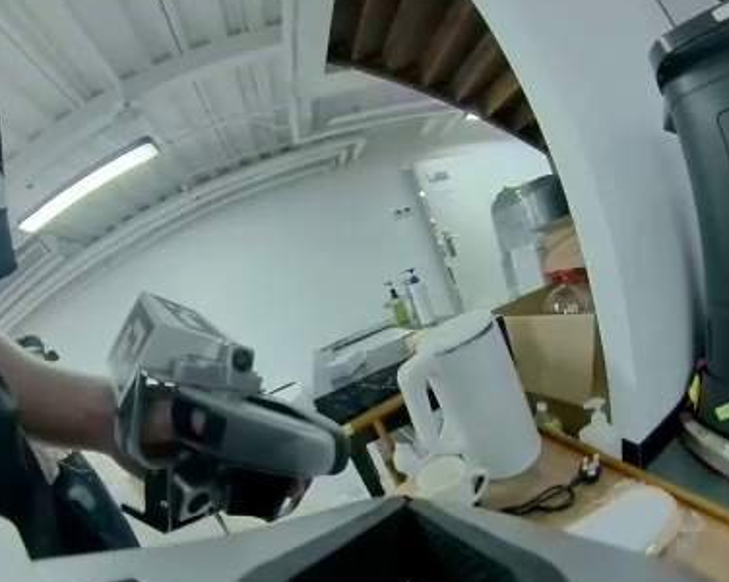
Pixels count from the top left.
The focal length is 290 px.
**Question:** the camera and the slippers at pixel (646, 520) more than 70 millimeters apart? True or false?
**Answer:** true

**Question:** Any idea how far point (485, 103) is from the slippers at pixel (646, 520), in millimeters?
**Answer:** 2742 millimeters

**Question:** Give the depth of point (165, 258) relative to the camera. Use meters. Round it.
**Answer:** 3.12 meters

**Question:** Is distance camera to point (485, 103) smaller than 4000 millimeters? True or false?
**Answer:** true

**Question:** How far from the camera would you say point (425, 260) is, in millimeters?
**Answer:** 3435 millimeters

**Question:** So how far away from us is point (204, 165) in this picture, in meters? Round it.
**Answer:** 2.91 meters

